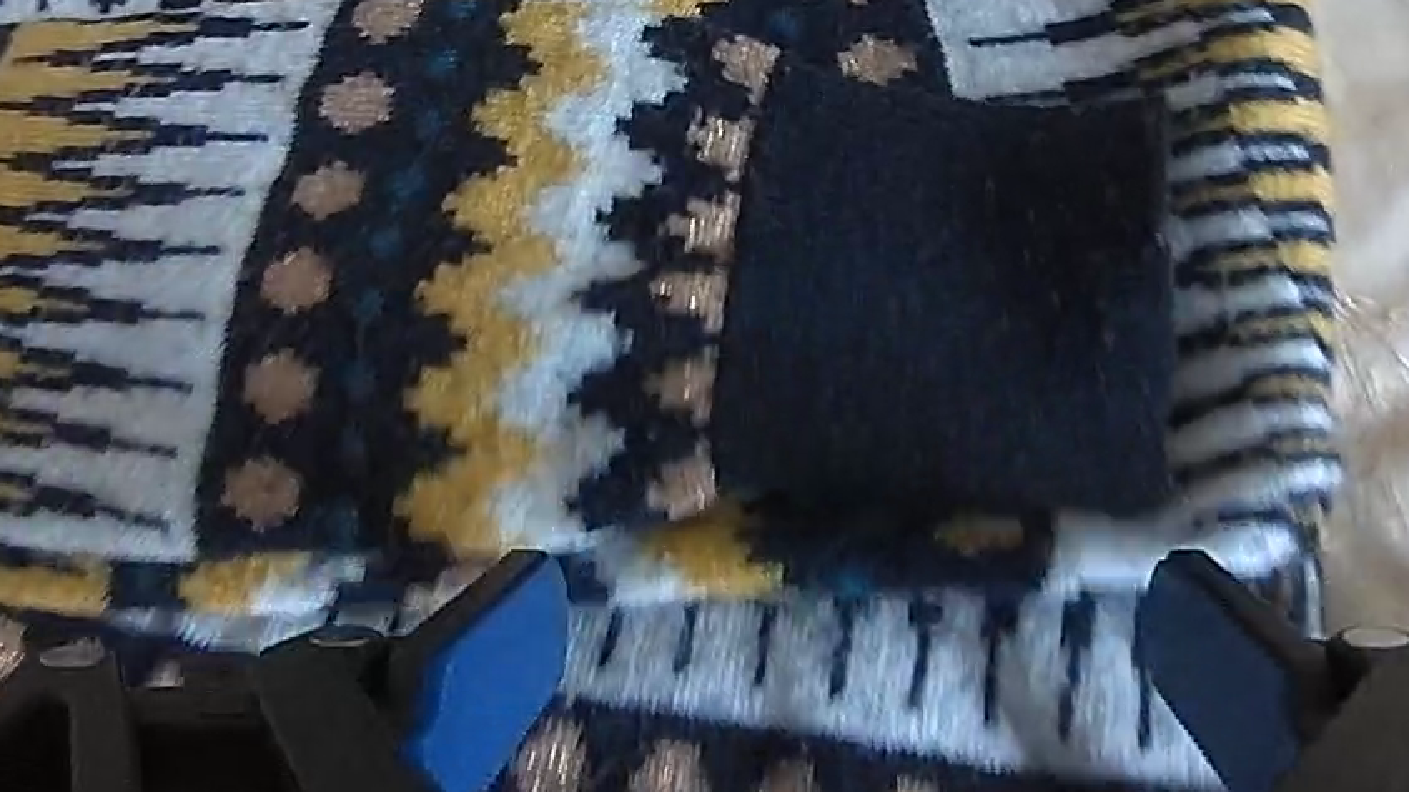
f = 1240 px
**Width across the navy cuff at x=947, y=300, please.
1: 23.8 centimetres 2: 12.6 centimetres 3: 6.6 centimetres**
3

**From where this photo was taken, how far away is the navy cuff at x=947, y=300?
1: 18.6 centimetres 2: 8.9 centimetres 3: 12.9 centimetres**
1

